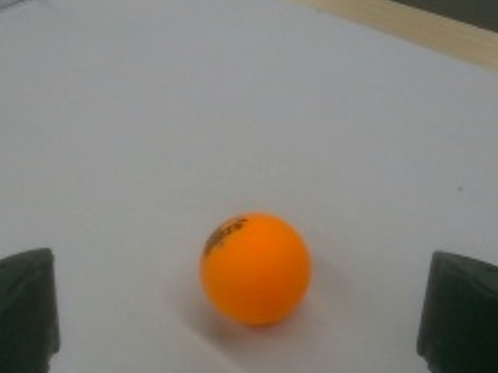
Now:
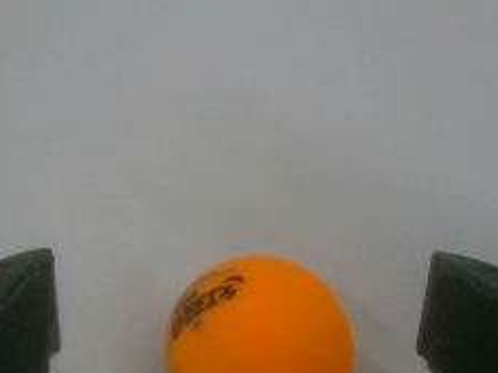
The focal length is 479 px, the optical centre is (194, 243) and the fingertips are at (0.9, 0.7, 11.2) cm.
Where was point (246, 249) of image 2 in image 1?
[250, 210]
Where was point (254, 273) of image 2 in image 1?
[256, 221]
